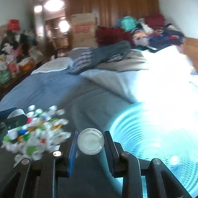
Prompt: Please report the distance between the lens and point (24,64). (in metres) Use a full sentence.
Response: In camera coordinates, point (24,64) has a depth of 1.419 metres.

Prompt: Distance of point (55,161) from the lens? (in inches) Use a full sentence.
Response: The camera is separated from point (55,161) by 2.5 inches.

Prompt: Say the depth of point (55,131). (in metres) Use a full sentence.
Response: From the lens, point (55,131) is about 0.354 metres away.

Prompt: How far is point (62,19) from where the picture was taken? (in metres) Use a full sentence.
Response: The estimated depth of point (62,19) from the camera is 2.440 metres.

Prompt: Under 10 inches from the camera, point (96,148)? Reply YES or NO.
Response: YES

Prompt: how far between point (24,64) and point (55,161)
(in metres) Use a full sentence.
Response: A string stretched from point (24,64) to point (55,161) would measure 1.935 metres.

